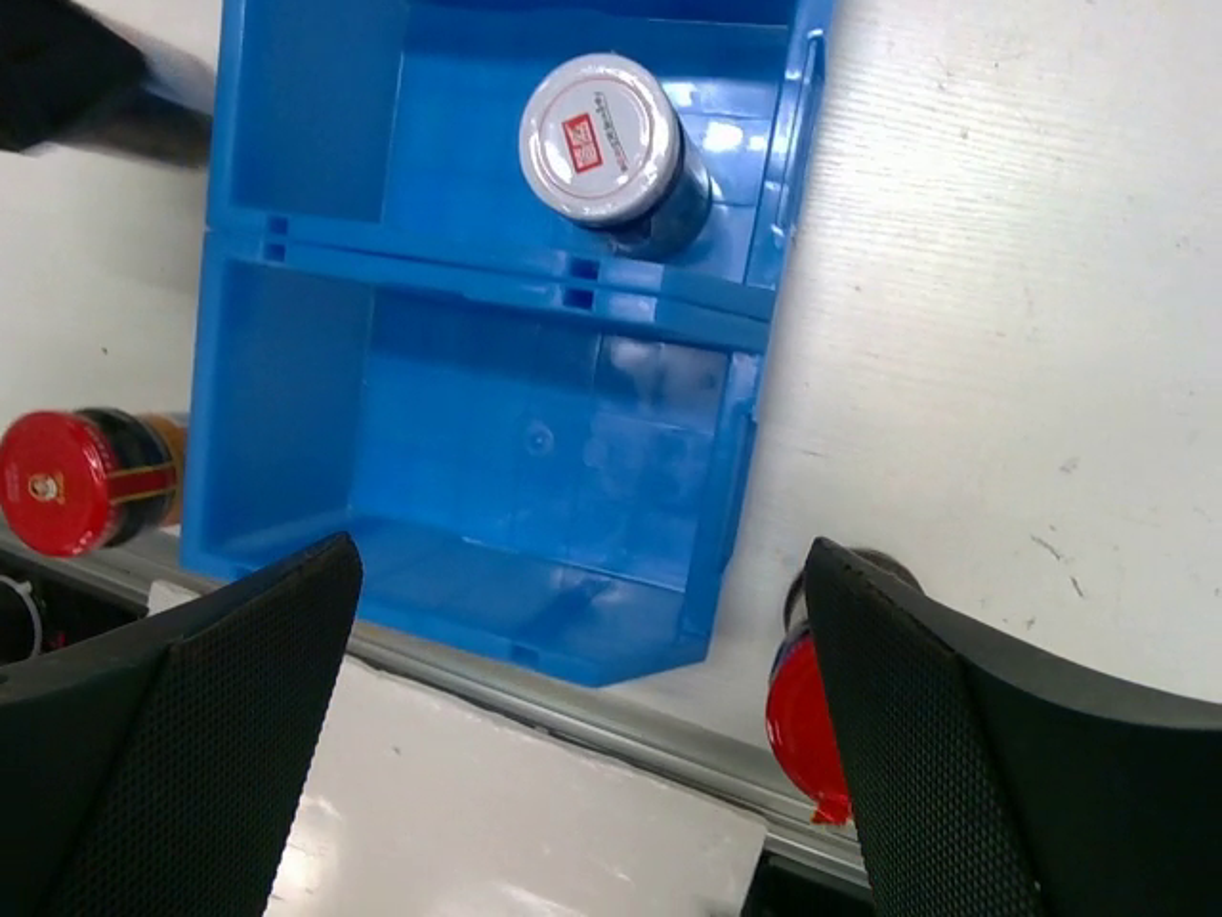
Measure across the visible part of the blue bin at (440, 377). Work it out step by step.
Actual size ≈ 24.1 cm
Edge pixels: (200, 300), (765, 347)
Size in pixels = √((765 - 200)² + (347 - 300)²) = 567 px
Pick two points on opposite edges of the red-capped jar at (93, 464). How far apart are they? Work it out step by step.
Actual size ≈ 6.2 cm
Edge pixels: (93, 409), (93, 549)
Size in pixels = 549 - 409 = 140 px
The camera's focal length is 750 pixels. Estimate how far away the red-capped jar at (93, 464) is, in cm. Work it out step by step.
Depth = focal length · actual size / size in pixels = 750 · 6.2 / 140 = 33.2 cm
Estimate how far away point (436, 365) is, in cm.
41.3
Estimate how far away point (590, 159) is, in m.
0.279
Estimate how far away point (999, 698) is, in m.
0.074
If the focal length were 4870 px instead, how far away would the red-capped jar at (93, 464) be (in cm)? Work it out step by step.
Depth = focal length · actual size / size in pixels = 4870 · 6.2 / 140 = 215.7 cm
